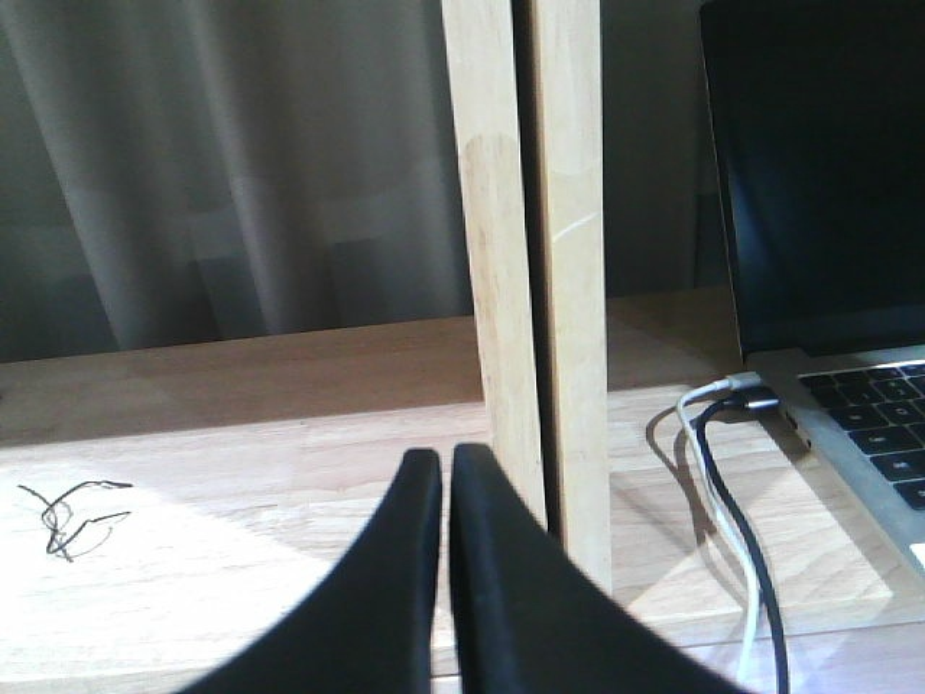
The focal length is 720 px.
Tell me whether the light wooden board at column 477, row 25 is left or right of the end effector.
right

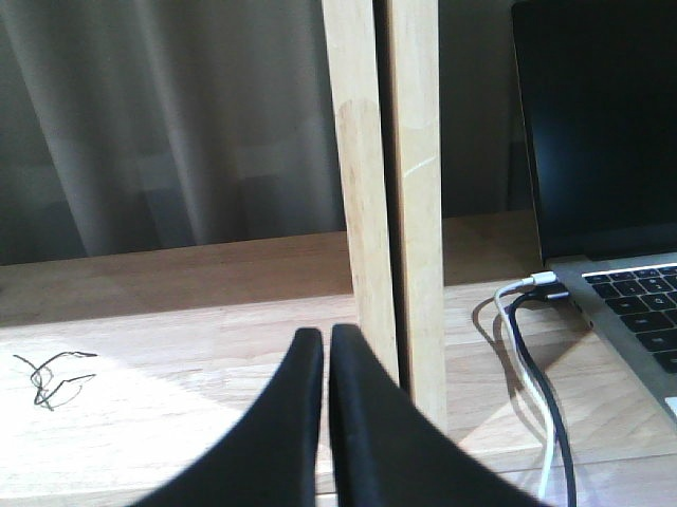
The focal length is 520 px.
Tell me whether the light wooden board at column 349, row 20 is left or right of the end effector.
right

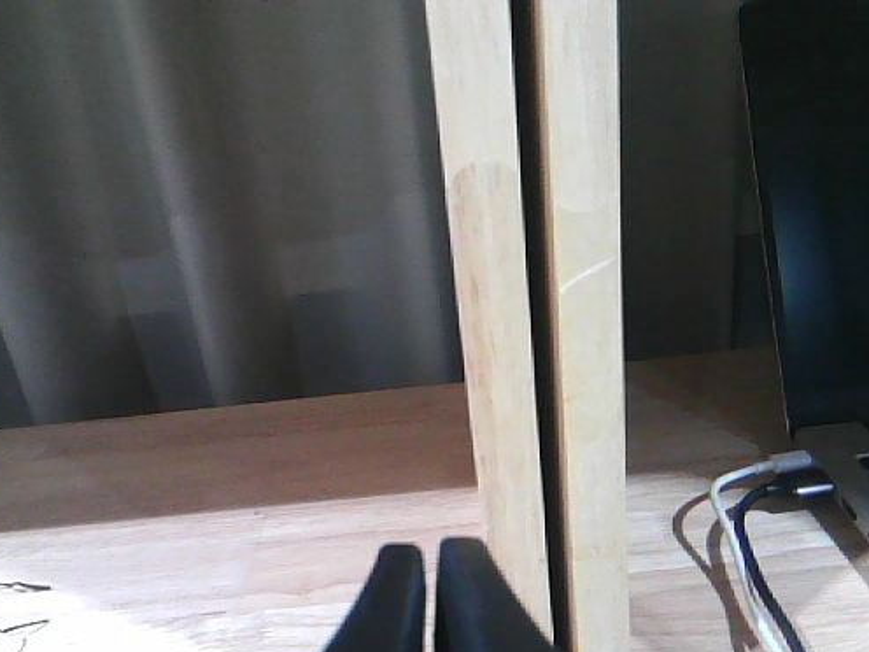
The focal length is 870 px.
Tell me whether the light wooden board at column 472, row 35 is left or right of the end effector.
right

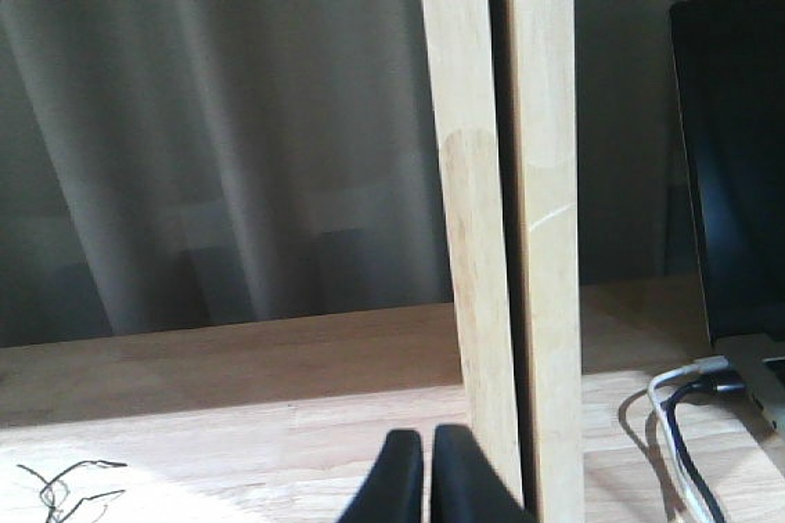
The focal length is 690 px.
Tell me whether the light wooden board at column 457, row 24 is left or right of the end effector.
right

